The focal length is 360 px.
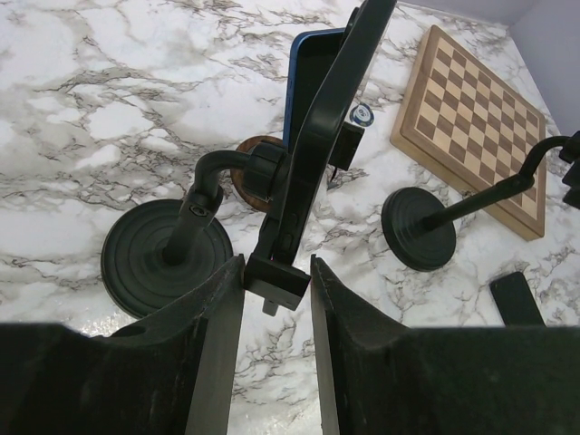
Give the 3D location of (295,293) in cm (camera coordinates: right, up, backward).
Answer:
(0.1, -2.5, -12.6)

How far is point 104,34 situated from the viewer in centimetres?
36.7

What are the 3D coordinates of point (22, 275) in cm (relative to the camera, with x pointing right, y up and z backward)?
(-20.7, -4.1, -26.9)

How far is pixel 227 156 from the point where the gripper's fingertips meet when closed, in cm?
5.4

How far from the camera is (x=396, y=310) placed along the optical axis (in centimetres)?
40.6

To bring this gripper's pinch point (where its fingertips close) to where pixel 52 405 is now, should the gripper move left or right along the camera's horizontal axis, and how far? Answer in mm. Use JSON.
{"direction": "left", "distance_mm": 18}

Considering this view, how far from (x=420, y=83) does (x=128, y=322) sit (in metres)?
0.50

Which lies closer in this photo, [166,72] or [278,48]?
[166,72]

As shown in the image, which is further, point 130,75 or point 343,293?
point 130,75

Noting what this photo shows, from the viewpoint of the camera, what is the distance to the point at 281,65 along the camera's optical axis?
0.46 metres

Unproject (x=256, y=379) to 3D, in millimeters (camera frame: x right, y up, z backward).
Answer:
(-32, -141, -317)

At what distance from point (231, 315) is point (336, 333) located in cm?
5.0

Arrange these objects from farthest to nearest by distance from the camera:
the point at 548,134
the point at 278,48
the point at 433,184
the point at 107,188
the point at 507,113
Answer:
the point at 548,134 > the point at 507,113 > the point at 433,184 > the point at 278,48 > the point at 107,188

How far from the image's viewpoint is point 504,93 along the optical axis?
0.64m

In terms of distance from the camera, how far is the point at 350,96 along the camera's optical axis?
79 mm

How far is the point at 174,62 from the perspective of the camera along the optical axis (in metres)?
0.39

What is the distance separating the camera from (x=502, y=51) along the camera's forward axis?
0.75m

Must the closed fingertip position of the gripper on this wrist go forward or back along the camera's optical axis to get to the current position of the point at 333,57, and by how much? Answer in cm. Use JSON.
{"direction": "forward", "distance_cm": 11.9}

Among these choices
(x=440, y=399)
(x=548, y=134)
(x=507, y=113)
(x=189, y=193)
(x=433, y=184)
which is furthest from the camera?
(x=548, y=134)

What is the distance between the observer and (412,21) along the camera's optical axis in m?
0.64

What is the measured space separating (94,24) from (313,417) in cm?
44.9

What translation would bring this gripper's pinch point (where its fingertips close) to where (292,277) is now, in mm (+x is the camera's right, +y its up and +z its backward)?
(6, -1, 24)

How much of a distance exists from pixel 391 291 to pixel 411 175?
176 mm

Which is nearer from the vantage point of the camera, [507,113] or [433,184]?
[433,184]

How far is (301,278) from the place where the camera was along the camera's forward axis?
0.409 feet

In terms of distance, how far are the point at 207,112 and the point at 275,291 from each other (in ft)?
1.01

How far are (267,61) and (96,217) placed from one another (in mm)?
286
